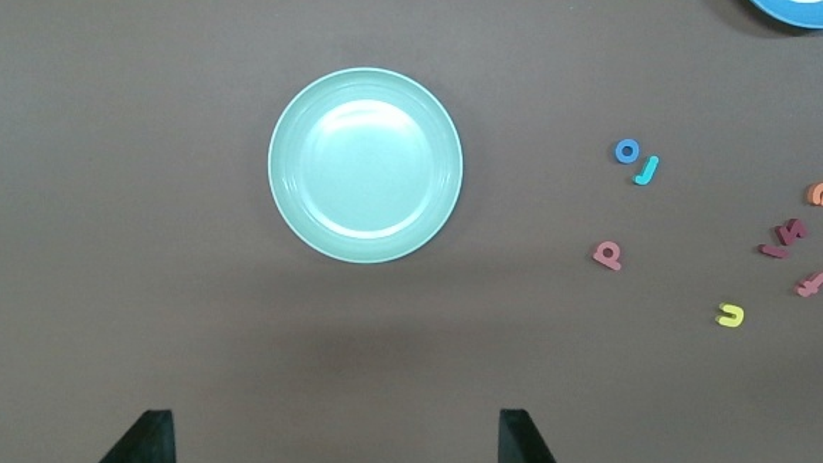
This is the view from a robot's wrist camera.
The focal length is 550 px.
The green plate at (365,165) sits 0.576 meters from the camera.
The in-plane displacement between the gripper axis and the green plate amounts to 0.001 meters right and 0.076 meters up.
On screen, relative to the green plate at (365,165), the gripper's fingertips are lower.
